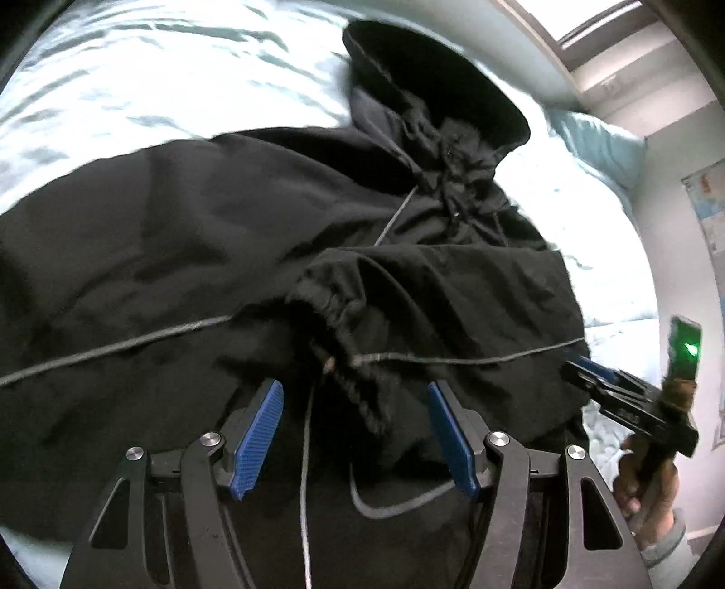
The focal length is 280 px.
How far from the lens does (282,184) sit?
0.153 m

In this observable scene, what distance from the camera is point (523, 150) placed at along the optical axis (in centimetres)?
41.5

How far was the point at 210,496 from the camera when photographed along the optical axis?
48 millimetres

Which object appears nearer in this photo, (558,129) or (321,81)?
(321,81)

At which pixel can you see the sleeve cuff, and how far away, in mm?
(326, 312), 119 mm

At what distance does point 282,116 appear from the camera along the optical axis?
183 mm

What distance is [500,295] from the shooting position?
18.4 cm

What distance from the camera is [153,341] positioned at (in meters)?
0.099

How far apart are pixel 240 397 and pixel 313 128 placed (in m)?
0.179

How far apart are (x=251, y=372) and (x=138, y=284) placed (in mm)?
70

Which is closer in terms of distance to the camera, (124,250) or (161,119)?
(124,250)

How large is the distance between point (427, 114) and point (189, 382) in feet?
1.025

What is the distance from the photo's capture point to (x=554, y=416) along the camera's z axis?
17.0 cm

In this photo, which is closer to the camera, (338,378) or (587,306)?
(338,378)

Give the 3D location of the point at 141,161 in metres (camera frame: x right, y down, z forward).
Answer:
(-0.128, -0.085, 0.109)

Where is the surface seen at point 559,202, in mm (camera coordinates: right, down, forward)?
(411, -210, 428)

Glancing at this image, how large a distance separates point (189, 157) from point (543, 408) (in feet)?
0.980

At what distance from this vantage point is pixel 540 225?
36.6 centimetres
